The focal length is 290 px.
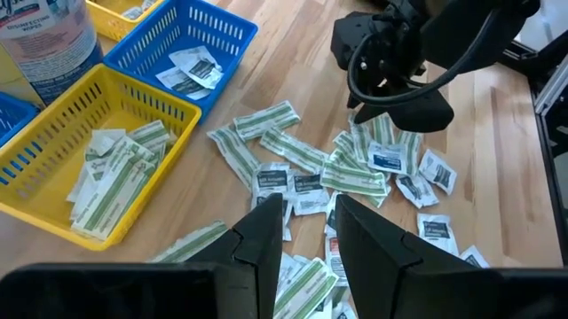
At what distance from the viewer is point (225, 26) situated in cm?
37.3

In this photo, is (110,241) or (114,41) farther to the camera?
(114,41)

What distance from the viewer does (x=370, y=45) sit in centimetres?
27.8

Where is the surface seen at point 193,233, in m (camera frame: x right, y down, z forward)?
(-0.089, 0.070, 0.279)

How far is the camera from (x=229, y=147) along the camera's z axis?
1.088 feet

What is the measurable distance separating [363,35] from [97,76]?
0.26 m

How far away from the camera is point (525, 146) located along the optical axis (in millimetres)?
480

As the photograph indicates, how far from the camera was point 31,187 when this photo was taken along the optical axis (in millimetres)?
253

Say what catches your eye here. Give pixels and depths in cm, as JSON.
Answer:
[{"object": "white tub", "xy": [49, 40], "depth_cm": 22.2}]

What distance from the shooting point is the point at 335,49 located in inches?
11.80

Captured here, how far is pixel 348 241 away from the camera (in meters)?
0.09

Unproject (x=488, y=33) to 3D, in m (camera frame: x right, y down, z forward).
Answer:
(0.143, -0.091, 0.201)

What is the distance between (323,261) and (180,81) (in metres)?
0.27

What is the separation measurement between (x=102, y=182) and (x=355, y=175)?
10.80 inches

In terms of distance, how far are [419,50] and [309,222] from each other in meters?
0.21

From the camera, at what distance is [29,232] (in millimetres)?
248

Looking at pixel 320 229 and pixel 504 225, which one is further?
pixel 504 225

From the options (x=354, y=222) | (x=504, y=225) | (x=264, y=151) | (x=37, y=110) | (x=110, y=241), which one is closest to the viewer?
(x=354, y=222)
